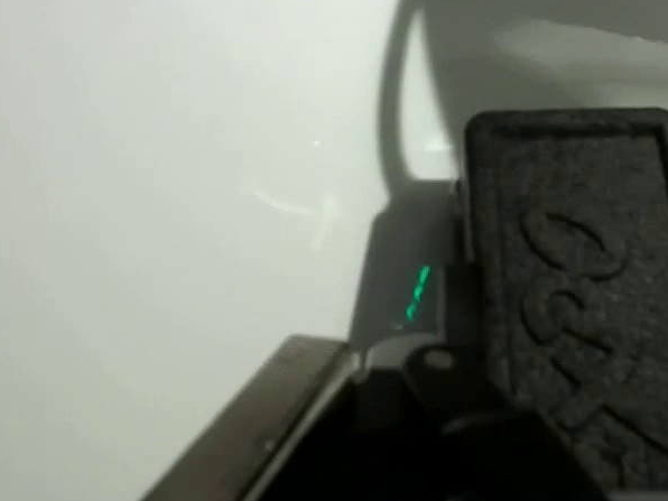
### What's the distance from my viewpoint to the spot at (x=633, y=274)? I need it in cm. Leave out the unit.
14.7

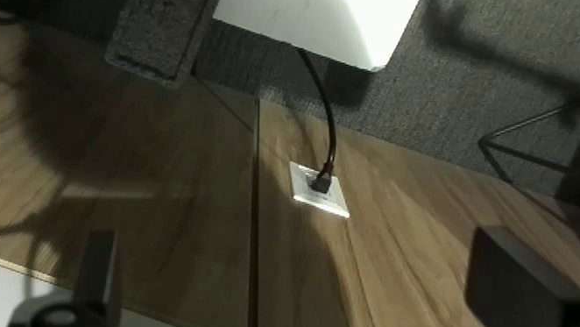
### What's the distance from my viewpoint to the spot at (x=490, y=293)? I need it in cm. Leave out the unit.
15.9

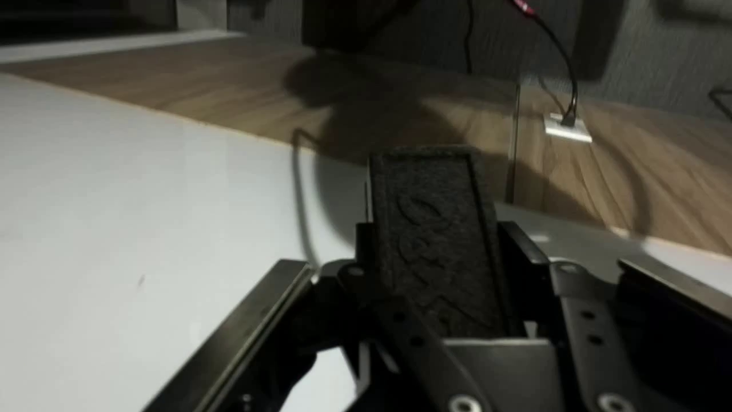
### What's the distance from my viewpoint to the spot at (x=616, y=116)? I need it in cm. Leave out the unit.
104.1

